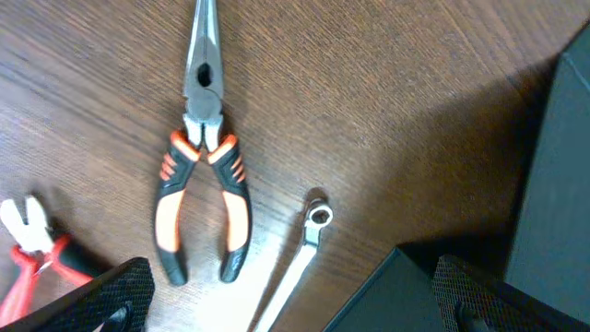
end effector lateral offset to the container @ (558, 166): right 173 mm
the wrench @ (309, 242) left/right from fingers: right 9 mm
the wrench @ (309, 242) ahead of fingertips along the gripper's axis: 78 mm
